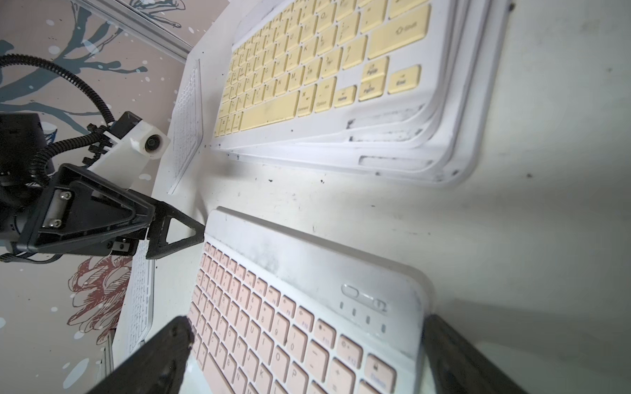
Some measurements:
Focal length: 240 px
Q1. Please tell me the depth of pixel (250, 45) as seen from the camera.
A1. 0.234 meters

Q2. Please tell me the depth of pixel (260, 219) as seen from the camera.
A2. 0.200 meters

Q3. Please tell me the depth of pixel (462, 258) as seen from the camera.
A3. 0.098 meters

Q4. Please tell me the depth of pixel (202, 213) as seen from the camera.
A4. 0.304 meters

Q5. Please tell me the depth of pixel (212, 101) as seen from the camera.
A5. 0.371 meters

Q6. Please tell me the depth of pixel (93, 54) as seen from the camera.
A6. 0.531 meters

